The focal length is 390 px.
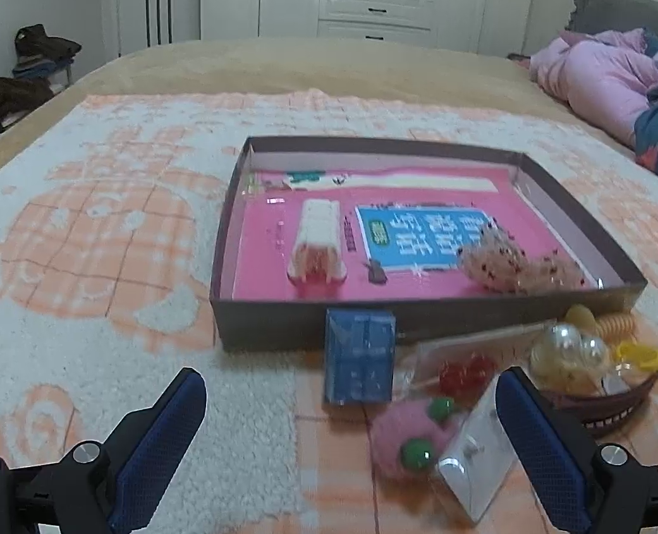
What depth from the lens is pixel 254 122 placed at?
0.490 m

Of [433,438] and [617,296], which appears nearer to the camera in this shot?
[433,438]

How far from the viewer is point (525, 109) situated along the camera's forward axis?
2.434 feet

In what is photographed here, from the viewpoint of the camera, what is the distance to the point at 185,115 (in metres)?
0.511

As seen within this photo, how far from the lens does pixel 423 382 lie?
0.593ft

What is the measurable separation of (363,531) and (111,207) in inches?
12.70

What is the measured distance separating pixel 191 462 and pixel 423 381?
4.58 inches

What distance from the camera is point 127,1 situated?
2305 mm

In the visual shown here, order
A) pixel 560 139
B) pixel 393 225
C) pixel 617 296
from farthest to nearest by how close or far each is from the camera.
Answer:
pixel 560 139 → pixel 393 225 → pixel 617 296

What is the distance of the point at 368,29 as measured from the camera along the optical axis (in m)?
2.300

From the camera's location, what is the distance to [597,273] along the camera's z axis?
0.903 feet

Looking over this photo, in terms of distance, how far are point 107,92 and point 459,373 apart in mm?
834

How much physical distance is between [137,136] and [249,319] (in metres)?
0.386

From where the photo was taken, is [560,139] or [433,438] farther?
[560,139]

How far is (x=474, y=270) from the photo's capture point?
0.226m

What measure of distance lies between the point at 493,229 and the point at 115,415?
28.4cm

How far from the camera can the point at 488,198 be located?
1.209 feet

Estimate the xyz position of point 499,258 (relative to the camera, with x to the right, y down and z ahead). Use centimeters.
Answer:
(11.0, -0.6, 23.7)

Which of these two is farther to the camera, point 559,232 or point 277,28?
point 277,28

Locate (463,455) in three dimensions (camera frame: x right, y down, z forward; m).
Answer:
(0.053, 0.076, 0.136)

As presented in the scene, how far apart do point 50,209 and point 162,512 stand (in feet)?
1.020

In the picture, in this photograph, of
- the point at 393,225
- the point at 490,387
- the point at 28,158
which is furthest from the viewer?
the point at 28,158

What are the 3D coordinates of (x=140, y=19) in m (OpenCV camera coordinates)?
(-1.562, -2.007, 2.436)
